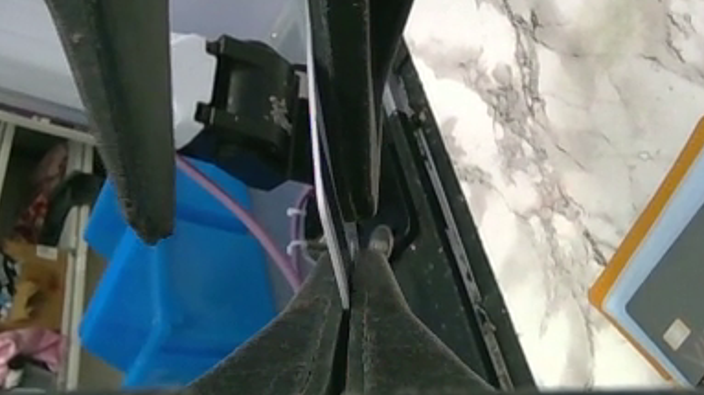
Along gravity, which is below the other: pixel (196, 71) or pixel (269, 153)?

Pixel (269, 153)

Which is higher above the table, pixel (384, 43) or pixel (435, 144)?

Pixel (384, 43)

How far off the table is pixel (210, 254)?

70 mm

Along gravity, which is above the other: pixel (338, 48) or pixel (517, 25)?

Pixel (338, 48)

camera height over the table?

278 mm

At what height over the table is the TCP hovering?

203 mm

